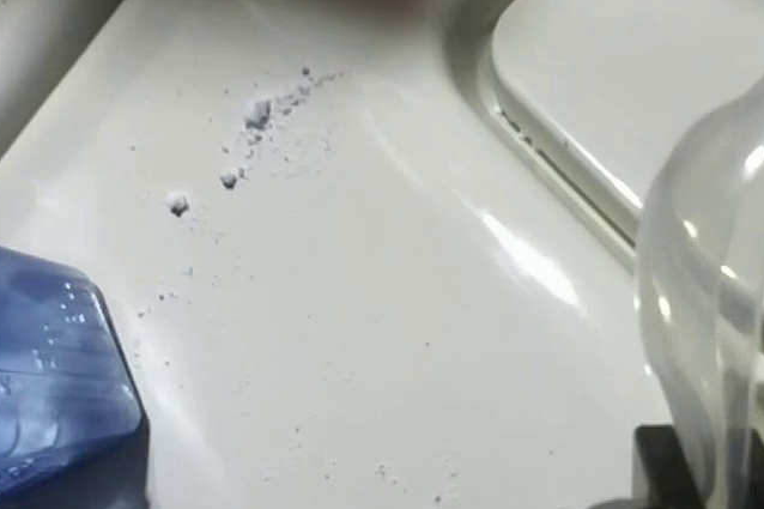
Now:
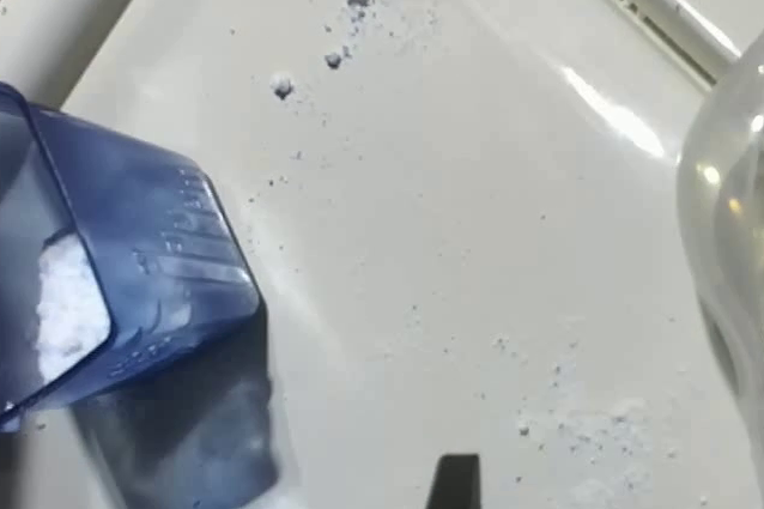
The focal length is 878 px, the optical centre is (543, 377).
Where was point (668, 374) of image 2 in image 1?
[547, 508]
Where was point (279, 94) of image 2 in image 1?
[175, 211]
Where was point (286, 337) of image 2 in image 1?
[167, 455]
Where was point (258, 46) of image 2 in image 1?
[157, 163]
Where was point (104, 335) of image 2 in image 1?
out of view
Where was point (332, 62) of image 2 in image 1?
[227, 183]
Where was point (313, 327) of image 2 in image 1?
[194, 446]
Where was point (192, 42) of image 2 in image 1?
[92, 156]
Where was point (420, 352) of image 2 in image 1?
[301, 477]
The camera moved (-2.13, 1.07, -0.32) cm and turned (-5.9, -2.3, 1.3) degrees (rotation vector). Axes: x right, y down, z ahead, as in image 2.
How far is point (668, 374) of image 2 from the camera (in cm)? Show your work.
Match in image 1: (547, 508)
Lens distortion: small
Without the rotation = (547, 508) rotated by (5.9, 2.3, -1.3) degrees = (584, 416)
Parallax in x = 584 - 668 = -84 px
Pixels from centre = 584 - 543 = 41 px
Depth = (focal length * move right - pixels from centre * move ahead) / parallax = (878 * (-2.13) - 41 * (-0.32)) / (-84) = (-1870.14 - (-13.12)) / (-84) = -1857.02 / (-84) = 22.1 cm
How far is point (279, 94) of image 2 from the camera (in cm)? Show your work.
Match in image 1: (175, 211)
Lens distortion: small
Without the rotation = (175, 211) rotated by (5.9, 2.3, -1.3) degrees = (203, 127)
Parallax in x = 203 - 279 = -76 px
Pixels from centre = 203 - 543 = -340 px
Depth = (focal length * move right - pixels from centre * move ahead) / parallax = (878 * (-2.13) - (-340) * (-0.32)) / (-76) = (-1870.14 - 108.8) / (-76) = -1978.94 / (-76) = 26.0 cm
